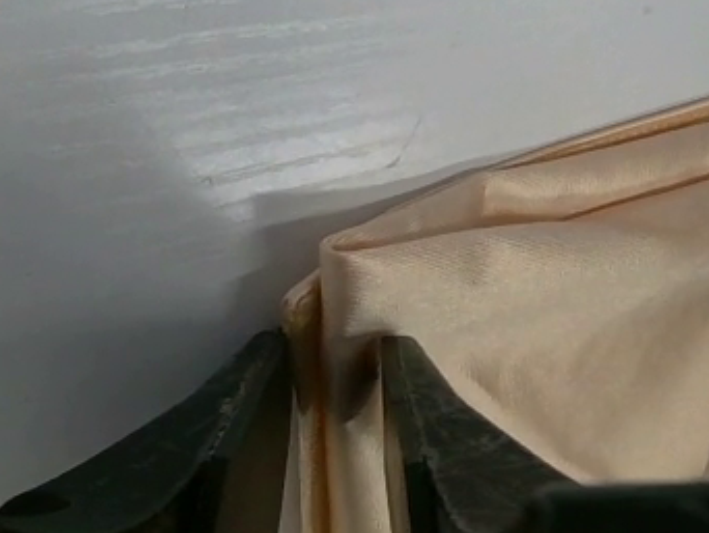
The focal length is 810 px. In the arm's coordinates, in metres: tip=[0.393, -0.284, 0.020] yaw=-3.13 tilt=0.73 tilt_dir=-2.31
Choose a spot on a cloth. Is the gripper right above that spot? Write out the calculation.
Cloth: at (674, 293)
Where the gripper would land: (332, 346)
Gap right in the image ≈ 0.100 m
Gap up in the image ≈ -0.015 m (measured in the arm's xy plane; from this camera angle, the point appears above the landing spot)
Image right, in the arm's axes = (cos(yaw), sin(yaw)) = (cos(-3.13), sin(-3.13)) = (-1.000, -0.012)
Image up, in the arm's axes = (-sin(yaw), cos(yaw)) = (0.012, -1.000)
Move = gap right * image right + gap up * image up = 0.100 * (-1.000, -0.012) + (-0.015) * (0.012, -1.000) = (-0.100, 0.014) m
New position = tip + move = (0.393, -0.284) + (-0.100, 0.014) = (0.293, -0.270) m
Distance to move = sqrt((-0.100)^2 + 0.014^2) = 0.101 m
Lined up (within 0.02 m)? 0.101 >= 0.02, so no
